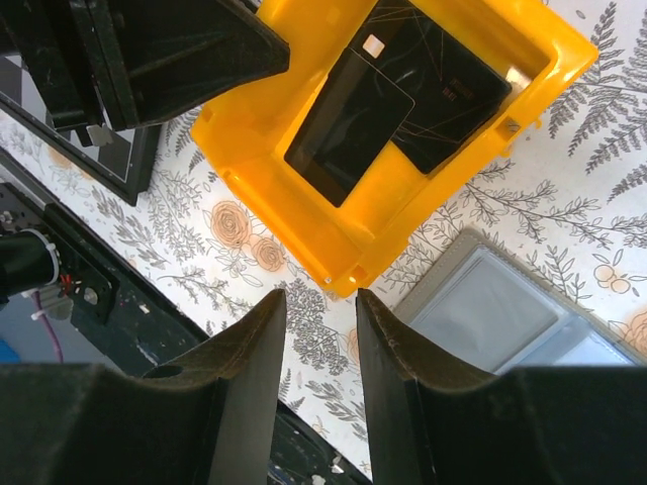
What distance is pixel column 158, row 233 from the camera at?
I'd say 36.3 cm.

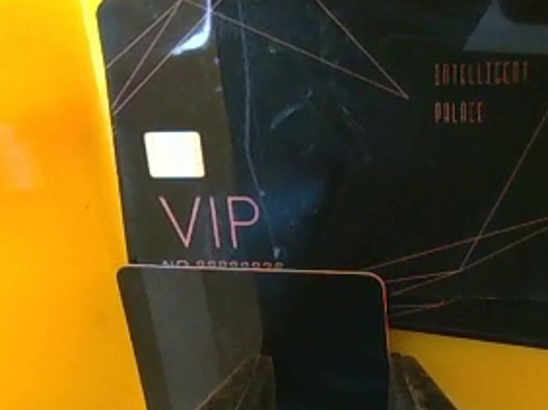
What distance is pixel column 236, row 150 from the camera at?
I'd say 14.0 cm.

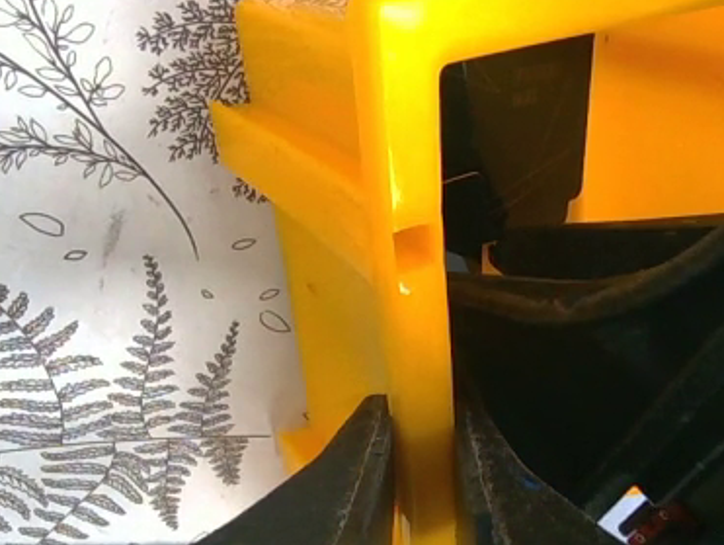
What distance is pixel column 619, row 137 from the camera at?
I'd say 20.8 cm.

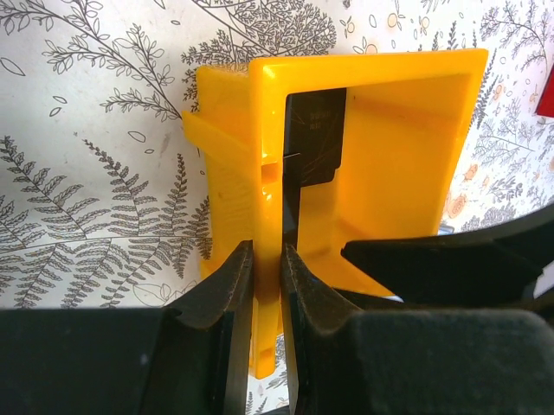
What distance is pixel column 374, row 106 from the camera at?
I'd say 19.9 cm.

